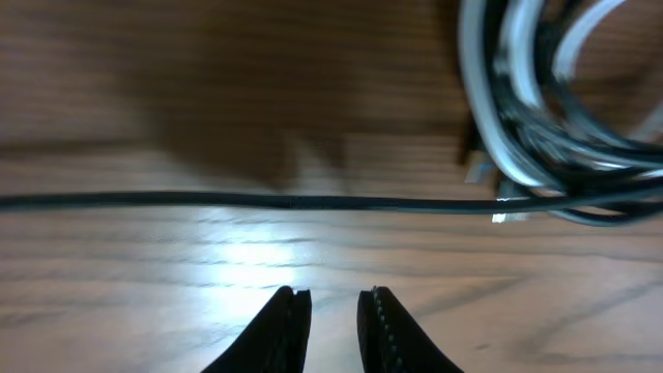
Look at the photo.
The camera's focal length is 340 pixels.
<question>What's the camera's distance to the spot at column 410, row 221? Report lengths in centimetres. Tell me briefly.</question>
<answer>Maybe 13.9 centimeters.</answer>
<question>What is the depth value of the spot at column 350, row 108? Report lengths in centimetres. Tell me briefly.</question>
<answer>Depth: 12.0 centimeters.</answer>
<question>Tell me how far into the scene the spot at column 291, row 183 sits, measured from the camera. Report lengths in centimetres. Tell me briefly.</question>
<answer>That's 12.5 centimeters.</answer>
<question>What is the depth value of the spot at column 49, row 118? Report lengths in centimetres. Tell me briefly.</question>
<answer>It's roughly 10.4 centimeters from the lens.</answer>
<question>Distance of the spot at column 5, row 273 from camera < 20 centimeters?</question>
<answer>Yes</answer>
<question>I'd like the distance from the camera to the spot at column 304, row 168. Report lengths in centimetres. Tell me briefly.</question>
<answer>Estimated at 12.4 centimeters.</answer>
